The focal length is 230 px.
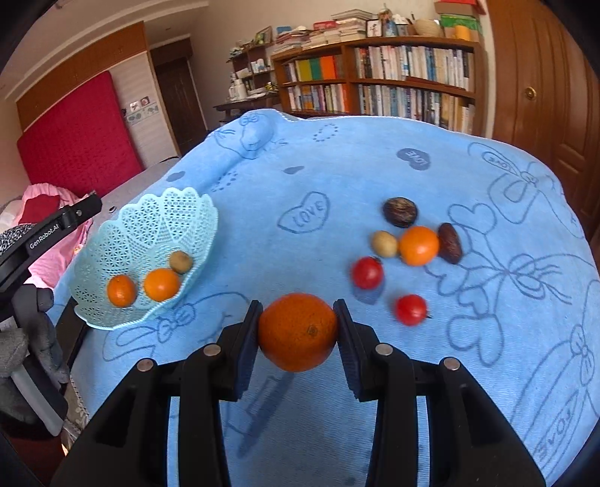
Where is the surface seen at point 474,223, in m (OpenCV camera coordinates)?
(0.216, -0.028, 0.221)

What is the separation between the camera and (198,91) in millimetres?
4104

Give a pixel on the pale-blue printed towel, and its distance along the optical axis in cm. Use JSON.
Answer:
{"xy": [338, 180], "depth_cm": 32.8}

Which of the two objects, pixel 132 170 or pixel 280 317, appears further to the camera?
pixel 132 170

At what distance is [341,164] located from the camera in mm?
362

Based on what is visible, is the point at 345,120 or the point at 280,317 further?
the point at 345,120

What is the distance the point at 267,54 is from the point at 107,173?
254.0 centimetres

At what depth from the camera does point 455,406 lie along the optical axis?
4.3 cm

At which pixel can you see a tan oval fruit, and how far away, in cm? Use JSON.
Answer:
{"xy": [383, 244], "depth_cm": 21.1}

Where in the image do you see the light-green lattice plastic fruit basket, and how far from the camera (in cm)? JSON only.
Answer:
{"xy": [176, 210], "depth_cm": 29.8}

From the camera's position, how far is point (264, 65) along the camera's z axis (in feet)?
6.064

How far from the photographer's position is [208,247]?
203 mm

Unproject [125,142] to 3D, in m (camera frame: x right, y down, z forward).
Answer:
(-2.371, -1.436, 2.273)

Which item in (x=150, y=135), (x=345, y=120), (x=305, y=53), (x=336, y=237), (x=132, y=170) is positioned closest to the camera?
(x=336, y=237)

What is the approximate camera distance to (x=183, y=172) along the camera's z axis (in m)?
0.356

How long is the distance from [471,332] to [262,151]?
46.2cm

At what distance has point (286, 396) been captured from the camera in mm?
143

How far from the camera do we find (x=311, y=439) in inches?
4.57

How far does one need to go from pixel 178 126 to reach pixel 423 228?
226.07 inches

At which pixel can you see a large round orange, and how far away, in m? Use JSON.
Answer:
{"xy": [298, 332], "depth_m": 0.094}

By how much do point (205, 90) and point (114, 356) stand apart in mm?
5271
